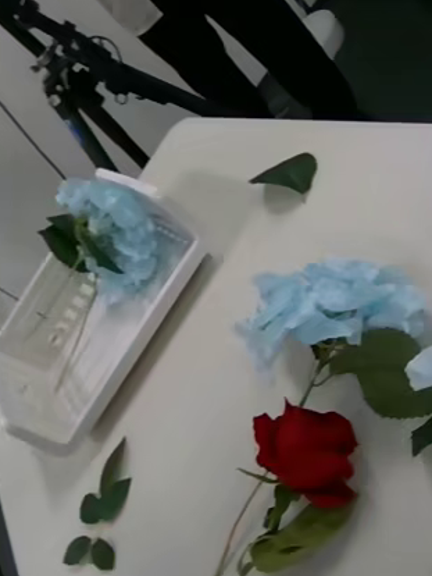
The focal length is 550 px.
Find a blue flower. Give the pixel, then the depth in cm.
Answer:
(114,227), 74.0 cm

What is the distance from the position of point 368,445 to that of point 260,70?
2453mm

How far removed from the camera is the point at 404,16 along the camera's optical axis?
205.3 cm

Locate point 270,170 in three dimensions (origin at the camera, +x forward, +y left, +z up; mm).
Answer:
(701, -70, 149)

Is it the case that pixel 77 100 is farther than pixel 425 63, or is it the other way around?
pixel 425 63

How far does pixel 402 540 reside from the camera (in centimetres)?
37.4

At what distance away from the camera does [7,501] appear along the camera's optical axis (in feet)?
2.780

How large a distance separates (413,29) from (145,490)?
1957mm

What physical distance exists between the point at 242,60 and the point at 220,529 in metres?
2.408

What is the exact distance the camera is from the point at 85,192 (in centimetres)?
77.0

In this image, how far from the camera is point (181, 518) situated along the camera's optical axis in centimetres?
54.8

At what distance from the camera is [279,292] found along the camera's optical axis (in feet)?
1.419

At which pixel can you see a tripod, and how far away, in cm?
(92, 80), 123.1 cm

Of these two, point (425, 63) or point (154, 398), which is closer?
point (154, 398)

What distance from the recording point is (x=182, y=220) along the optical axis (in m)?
0.709

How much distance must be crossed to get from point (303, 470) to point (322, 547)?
68 mm

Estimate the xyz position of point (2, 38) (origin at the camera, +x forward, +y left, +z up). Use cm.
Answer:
(213.0, 81.0, 94.6)

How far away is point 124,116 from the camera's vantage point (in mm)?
2416

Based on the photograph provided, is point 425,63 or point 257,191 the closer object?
point 257,191
